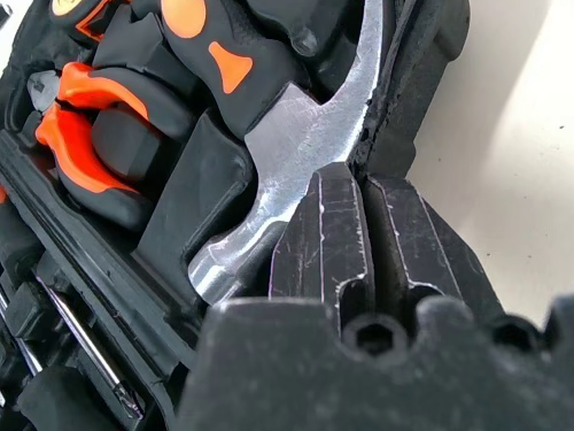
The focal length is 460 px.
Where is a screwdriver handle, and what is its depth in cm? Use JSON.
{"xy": [247, 68], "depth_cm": 14.6}
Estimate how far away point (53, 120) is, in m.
0.201
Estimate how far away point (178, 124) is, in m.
0.162
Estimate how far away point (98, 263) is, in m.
0.155
